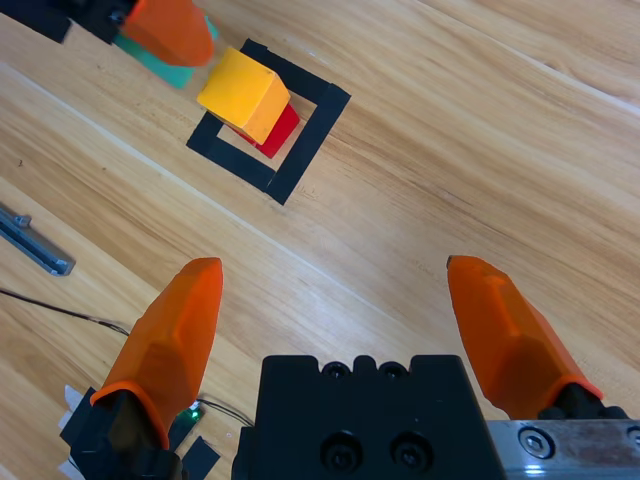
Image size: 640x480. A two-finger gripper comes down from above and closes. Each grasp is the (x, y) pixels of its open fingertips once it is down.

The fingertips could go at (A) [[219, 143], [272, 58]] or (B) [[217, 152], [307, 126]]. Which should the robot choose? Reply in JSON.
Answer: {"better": "A", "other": "slips"}

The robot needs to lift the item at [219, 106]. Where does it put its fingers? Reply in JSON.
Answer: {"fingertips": [[210, 120], [297, 90]]}

